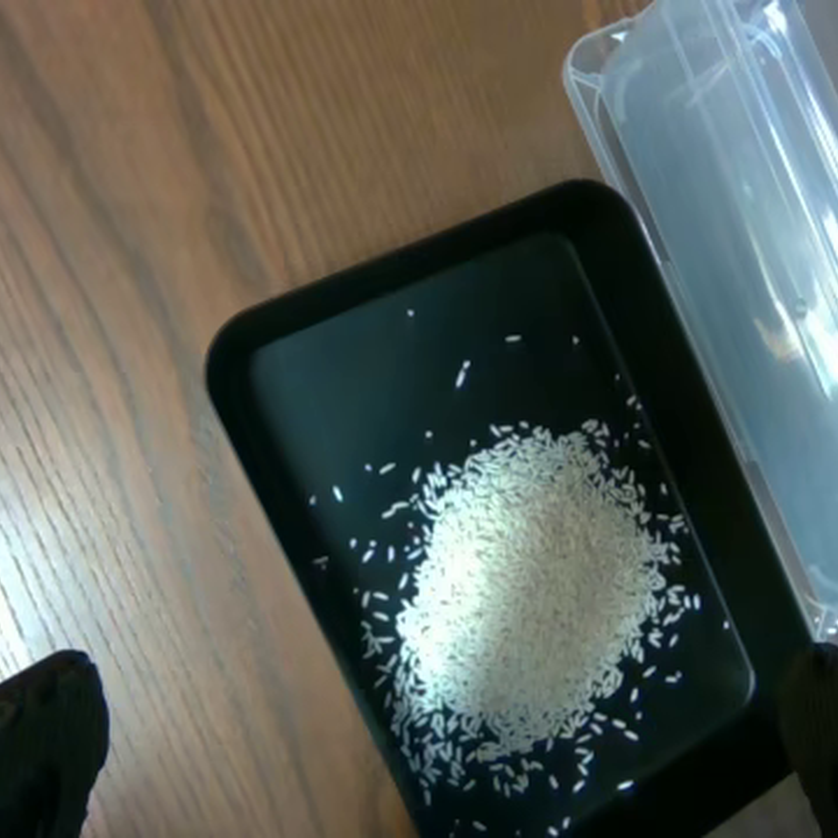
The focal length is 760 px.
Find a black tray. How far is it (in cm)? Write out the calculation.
Position in the image: (331, 368)
Endpoints: (326, 633), (736, 462)
Span in pixels = sqrt((736 - 326)^2 + (633 - 462)^2) = 444 px
Actual span: about 19.0 cm
Depth = focal length * actual span / span in pixels = 760 * 19.0 / 444 = 32.5 cm
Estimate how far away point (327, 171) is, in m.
0.313
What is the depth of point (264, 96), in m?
0.307
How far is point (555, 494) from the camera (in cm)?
33.6
